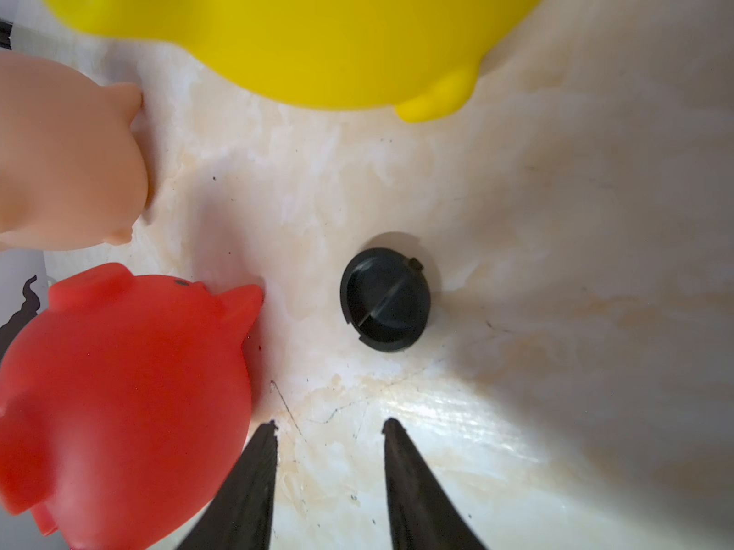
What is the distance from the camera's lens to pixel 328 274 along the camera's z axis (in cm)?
14.1

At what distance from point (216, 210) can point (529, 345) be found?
0.174 metres

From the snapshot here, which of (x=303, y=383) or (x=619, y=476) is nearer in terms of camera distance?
(x=619, y=476)

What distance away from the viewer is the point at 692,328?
0.085m

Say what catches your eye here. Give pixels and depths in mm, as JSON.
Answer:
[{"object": "loose black plug", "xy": [386, 300], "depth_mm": 121}]

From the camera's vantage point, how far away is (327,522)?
0.537 ft

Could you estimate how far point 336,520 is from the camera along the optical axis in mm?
160

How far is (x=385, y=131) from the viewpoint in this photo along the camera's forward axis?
118mm

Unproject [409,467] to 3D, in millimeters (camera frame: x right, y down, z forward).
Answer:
(9, 42, 76)

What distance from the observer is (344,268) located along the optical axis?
13.6 cm

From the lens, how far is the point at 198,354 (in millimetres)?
125

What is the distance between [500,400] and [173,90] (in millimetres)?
247

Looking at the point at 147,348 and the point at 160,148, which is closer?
the point at 147,348

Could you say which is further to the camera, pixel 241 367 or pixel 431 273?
pixel 241 367

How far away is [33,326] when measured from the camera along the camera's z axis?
0.357 ft

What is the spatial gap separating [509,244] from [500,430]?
0.059 m

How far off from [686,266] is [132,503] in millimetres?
184

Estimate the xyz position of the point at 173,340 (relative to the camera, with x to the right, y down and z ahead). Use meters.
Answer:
(-0.080, 0.025, 0.119)
